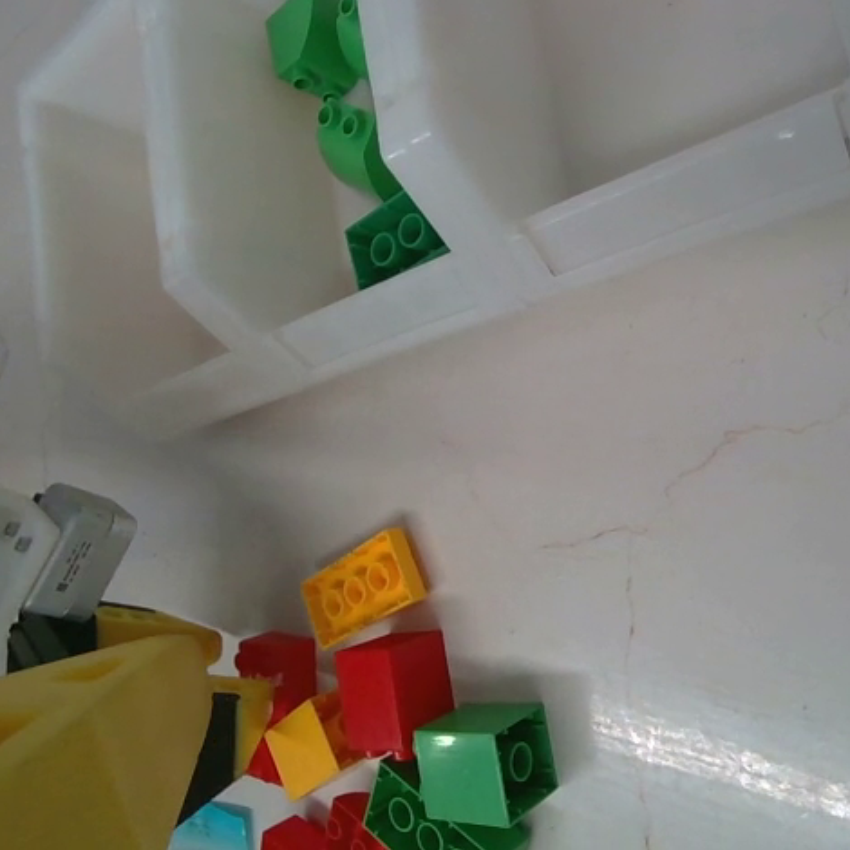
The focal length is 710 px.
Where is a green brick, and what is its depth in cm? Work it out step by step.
Pixel: (485, 755)
Edges: (418, 765), (554, 765)
Size in the image = 554 − 418 = 136 px
Real size ≈ 5.0 cm
Distance from the camera = focal length × real size / size in the image = 710 × 5.0 / 136 = 26.1 cm
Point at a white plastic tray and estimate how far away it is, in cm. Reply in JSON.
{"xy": [577, 131], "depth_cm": 25.6}
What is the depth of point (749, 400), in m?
0.22
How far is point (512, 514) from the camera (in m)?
0.28
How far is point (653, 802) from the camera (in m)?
0.24
